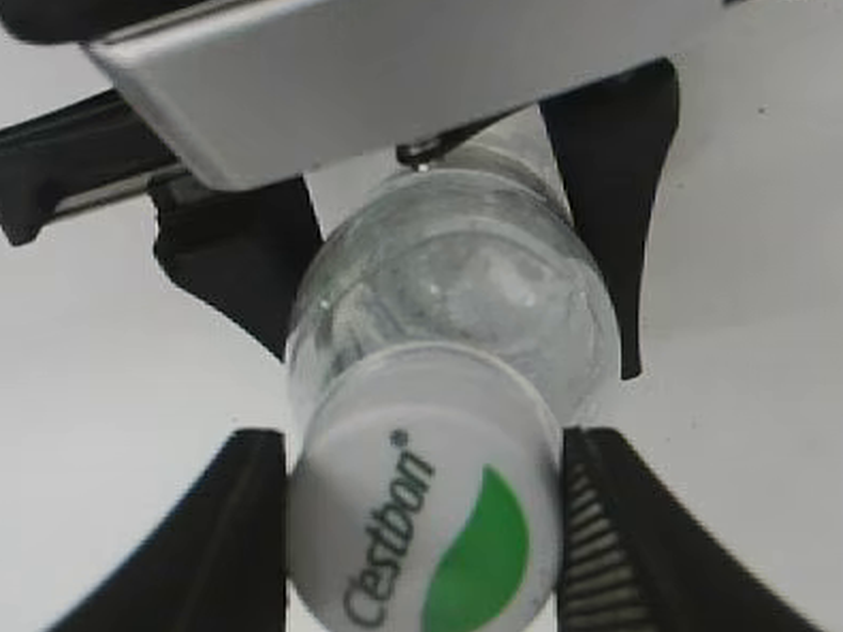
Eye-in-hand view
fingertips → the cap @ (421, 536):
0.5 centimeters.
